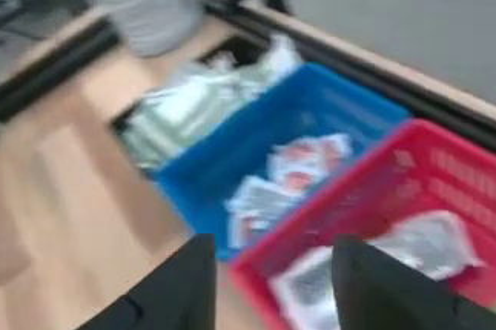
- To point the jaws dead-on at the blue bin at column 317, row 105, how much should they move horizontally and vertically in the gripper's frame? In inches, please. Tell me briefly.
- The gripper should go 2.4 inches right and 1.5 inches down.
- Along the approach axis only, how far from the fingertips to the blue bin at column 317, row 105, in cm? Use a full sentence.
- In the gripper's forward direction, the gap from the tips to the blue bin at column 317, row 105 measures 30.0 centimetres.
